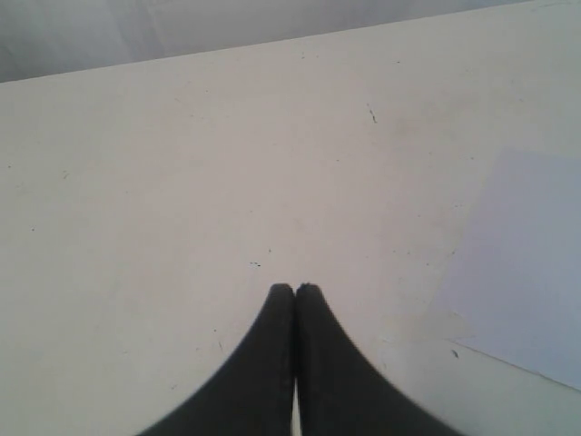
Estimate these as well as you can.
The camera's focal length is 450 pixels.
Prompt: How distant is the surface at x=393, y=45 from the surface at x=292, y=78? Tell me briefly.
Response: Around 150 millimetres.

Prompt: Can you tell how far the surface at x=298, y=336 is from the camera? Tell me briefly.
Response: Roughly 91 millimetres from the viewpoint.

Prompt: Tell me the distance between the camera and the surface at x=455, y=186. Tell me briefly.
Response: 376 millimetres from the camera.

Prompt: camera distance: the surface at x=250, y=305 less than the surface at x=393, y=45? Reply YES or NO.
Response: YES

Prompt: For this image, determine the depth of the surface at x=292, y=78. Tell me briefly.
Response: 580 millimetres, roughly.

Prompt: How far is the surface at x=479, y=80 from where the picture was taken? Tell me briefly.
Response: Roughly 505 millimetres from the viewpoint.

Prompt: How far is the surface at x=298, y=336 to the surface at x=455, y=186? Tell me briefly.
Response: About 318 millimetres.

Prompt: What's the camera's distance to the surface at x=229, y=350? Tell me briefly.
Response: 284 millimetres.

